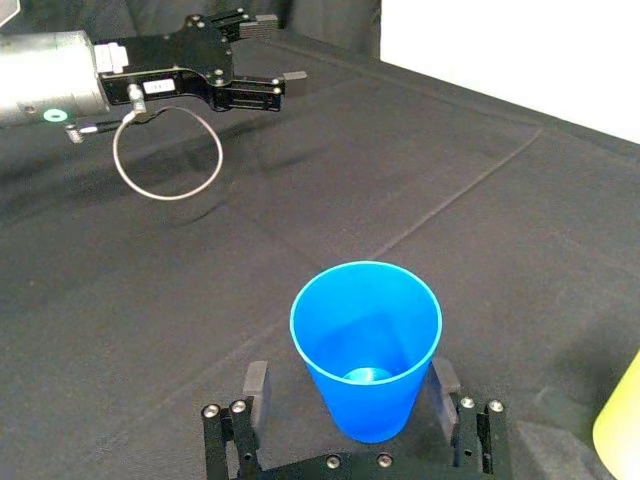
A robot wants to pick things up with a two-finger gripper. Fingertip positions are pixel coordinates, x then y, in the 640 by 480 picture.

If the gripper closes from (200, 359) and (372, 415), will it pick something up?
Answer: No

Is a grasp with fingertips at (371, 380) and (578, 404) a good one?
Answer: No

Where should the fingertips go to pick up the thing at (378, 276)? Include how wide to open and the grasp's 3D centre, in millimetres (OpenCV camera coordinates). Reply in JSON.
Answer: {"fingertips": [[275, 346], [457, 355]], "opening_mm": 86, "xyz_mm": [19, 50, 186]}

